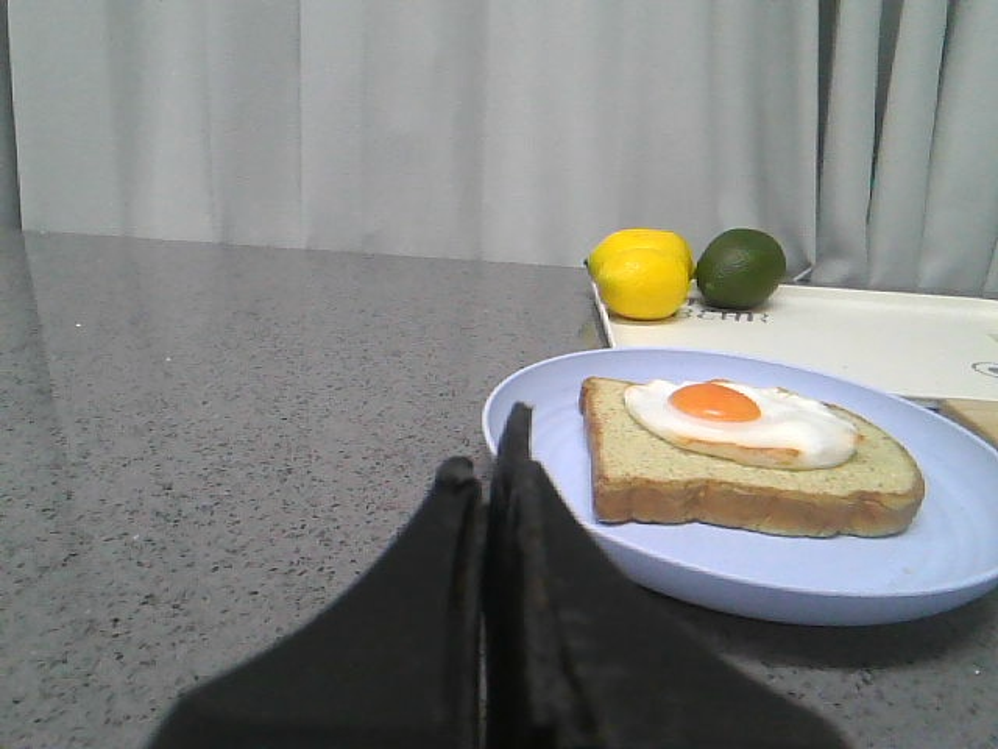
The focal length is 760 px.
Q: To bring the tray located at x=920, y=347 to the lime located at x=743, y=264, is the motion to the right or to the left in the image?
A: Left.
Q: The plate located at x=884, y=570 is where the tray located at x=920, y=347 needs to go. Does it have to move closer to the camera or farther from the camera?
A: Closer.
Q: Compared with the lemon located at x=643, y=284, is the plate located at x=884, y=570 on the right or the left in the picture?
A: Right.
Q: The plate located at x=884, y=570 is the goal; which way does the lime move relative to the camera: farther or closer?
A: Closer.
Q: Is the plate located at x=884, y=570 closer to the camera or farther from it than the lemon?
A: Closer.
Q: Is the lime skinnier than 10 cm? Write 1 for yes and 0 for no.
A: 1
Q: Hey, can you tell me if the lemon is wider than 10 cm? Write 1 for yes and 0 for no.
A: 0
